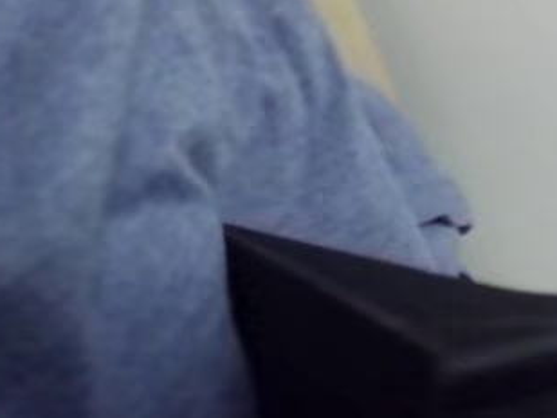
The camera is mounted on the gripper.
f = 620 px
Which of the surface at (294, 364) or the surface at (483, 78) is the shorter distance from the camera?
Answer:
surface at (294, 364)
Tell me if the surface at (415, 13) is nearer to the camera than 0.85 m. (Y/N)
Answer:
Y
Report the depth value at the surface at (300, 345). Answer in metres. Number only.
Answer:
0.078
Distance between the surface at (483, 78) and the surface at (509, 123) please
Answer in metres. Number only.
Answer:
0.037
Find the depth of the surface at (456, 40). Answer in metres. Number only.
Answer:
0.384
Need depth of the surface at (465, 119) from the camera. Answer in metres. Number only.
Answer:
0.413
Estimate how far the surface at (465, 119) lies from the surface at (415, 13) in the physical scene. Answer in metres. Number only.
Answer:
0.082
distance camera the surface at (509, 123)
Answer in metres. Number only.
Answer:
0.406
